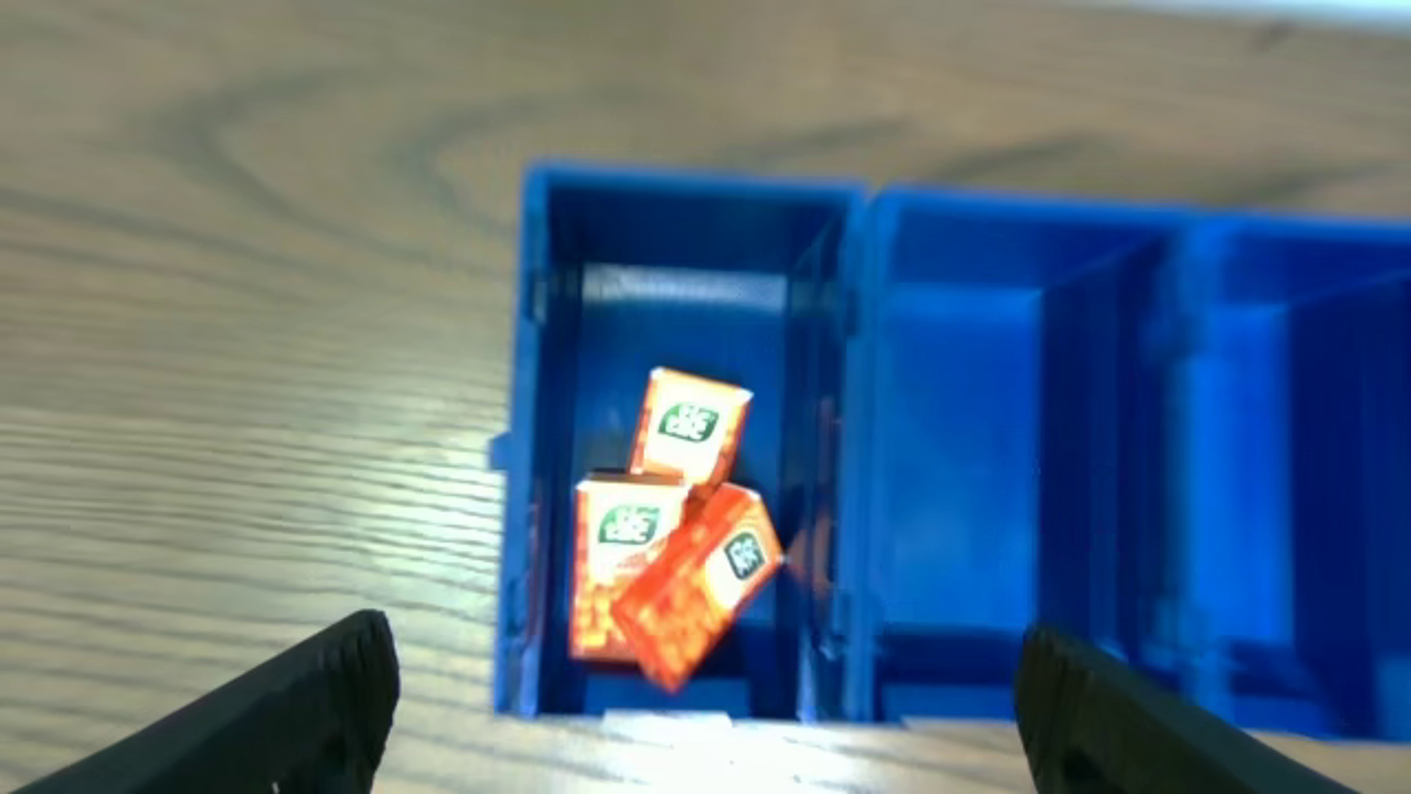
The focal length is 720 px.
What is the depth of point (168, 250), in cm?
27.7
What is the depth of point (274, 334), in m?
0.277
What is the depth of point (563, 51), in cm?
29.3
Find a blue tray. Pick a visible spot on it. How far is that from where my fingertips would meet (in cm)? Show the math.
Where the fingertips would meet: at (692, 663), depth ≈ 9.6 cm
Blue tray: at (1081, 428), depth ≈ 25.9 cm
Ahead = object depth - fingertip depth = 25.9 - 9.6 = 16.3 cm
Right of the fingertips ≈ 14.2 cm
Down from the fingertips ≈ -2.5 cm
Straight-line distance = √(ahead² + right² + down²) = √(16.3² + 14.2² + (-2.5)²) = 21.8 cm
